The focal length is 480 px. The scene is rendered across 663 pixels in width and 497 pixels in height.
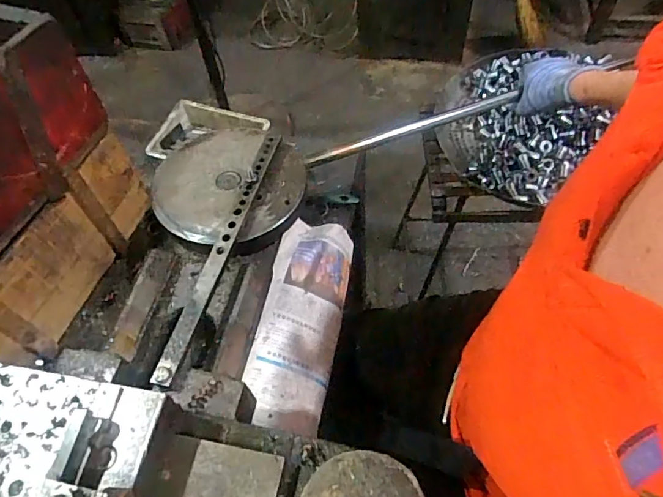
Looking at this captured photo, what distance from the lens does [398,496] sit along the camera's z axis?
1.226 ft

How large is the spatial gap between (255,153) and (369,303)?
36.34 inches

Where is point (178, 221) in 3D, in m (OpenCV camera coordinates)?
(-0.180, -0.031, 0.570)

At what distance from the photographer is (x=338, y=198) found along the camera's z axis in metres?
0.750

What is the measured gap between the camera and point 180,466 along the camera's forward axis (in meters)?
0.408

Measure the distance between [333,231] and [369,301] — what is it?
0.800 m

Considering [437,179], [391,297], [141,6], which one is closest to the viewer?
[437,179]

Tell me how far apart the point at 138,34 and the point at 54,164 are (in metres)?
2.031

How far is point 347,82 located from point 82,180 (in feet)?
5.409

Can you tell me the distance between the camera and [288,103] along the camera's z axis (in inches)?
79.05

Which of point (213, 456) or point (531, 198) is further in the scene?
point (531, 198)

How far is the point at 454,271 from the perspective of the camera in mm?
1536

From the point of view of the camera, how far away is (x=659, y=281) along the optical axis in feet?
0.711

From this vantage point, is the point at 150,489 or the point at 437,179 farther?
the point at 437,179

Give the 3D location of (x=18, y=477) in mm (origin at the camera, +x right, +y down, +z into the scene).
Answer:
(-242, 177, 373)

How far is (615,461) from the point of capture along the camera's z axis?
23.6 centimetres

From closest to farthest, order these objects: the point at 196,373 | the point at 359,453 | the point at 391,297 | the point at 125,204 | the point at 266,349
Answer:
the point at 359,453
the point at 196,373
the point at 266,349
the point at 125,204
the point at 391,297

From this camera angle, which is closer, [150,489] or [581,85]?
[150,489]

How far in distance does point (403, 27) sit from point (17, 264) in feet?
6.280

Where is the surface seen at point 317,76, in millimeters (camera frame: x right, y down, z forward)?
(-60, -752, 2115)

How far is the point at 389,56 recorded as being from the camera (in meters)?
2.157

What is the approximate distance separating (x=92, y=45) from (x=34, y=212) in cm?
202.4

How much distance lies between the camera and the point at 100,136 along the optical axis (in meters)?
0.626
